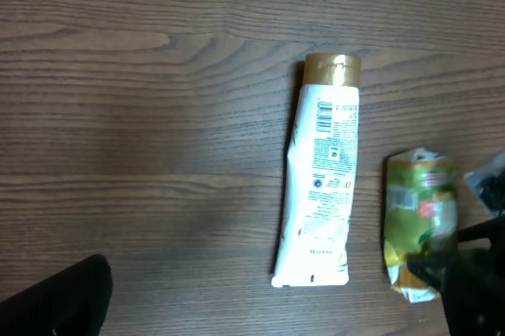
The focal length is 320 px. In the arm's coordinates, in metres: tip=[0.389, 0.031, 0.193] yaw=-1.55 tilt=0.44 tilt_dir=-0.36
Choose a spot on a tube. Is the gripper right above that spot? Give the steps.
Tube: pixel (311, 266)
Spot straight below the gripper: (232, 186)
Gap right in the image ≈ 0.070 m
Gap up in the image ≈ -0.070 m
Image right, in the arm's axes = (cos(yaw), sin(yaw)) = (cos(-1.55), sin(-1.55)) = (0.021, -1.000)
Image up, in the arm's axes = (-sin(yaw), cos(yaw)) = (1.000, 0.021)
Move = gap right * image right + gap up * image up = 0.070 * (0.021, -1.000) + (-0.070) * (1.000, 0.021) = (-0.069, -0.071) m
Goal = tip + move = (0.389, 0.031) + (-0.069, -0.071) = (0.320, -0.040) m
Length of the move = sqrt((-0.069)^2 + (-0.071)^2) = 0.099 m
Lined up (within 0.02 m)? 0.099 >= 0.02, so no
